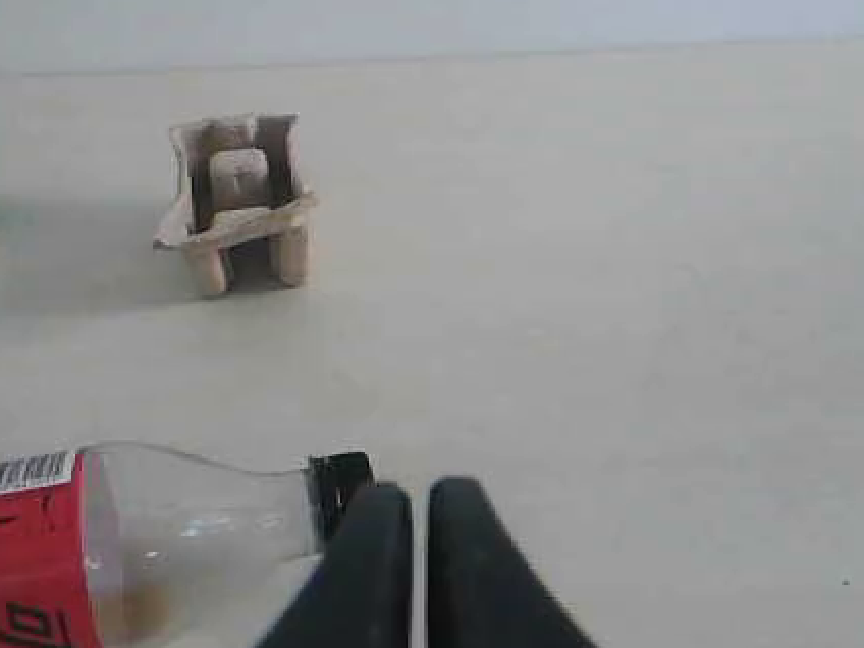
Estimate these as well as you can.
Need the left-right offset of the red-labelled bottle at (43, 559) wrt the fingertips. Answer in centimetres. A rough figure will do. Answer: 10 centimetres to the left
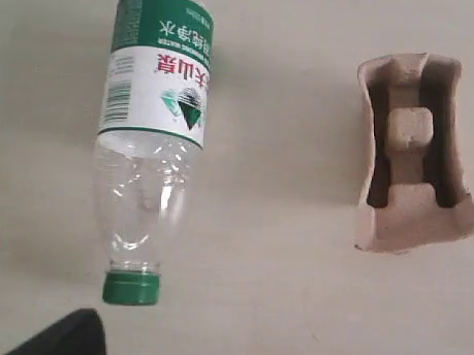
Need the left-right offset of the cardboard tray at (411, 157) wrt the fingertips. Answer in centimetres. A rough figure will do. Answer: 6 centimetres to the right
